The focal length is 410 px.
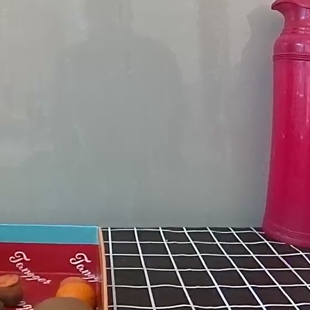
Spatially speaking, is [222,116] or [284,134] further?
[222,116]

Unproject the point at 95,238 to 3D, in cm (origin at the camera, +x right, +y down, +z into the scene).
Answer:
(-6.4, 9.1, 43.9)

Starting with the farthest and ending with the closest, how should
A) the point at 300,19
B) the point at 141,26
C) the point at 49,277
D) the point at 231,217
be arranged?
the point at 231,217, the point at 141,26, the point at 300,19, the point at 49,277

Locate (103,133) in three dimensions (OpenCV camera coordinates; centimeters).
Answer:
(-8.0, -3.4, 64.5)

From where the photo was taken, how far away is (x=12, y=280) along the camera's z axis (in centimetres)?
35.1

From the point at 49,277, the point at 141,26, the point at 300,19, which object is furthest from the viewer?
the point at 141,26

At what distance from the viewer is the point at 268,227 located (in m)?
0.627

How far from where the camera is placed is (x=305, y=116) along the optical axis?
1.892 feet

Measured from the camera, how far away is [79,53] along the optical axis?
0.626 m

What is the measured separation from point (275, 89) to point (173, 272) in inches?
12.82

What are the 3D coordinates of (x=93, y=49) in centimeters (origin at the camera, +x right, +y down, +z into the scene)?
(-8.8, -16.6, 62.9)

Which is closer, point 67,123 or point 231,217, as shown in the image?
point 67,123

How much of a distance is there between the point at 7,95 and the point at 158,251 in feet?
1.089

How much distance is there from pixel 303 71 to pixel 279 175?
159 millimetres

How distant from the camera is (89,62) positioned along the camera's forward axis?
0.630m

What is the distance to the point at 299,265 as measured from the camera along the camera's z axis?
51.0 cm

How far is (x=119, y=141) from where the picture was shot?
0.650 m

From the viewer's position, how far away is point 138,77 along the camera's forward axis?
0.643m

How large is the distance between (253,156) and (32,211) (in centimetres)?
37.5

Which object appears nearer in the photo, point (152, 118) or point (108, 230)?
point (108, 230)

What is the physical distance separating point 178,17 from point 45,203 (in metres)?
0.370

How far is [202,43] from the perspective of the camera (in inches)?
25.67

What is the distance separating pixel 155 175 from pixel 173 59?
0.187 m
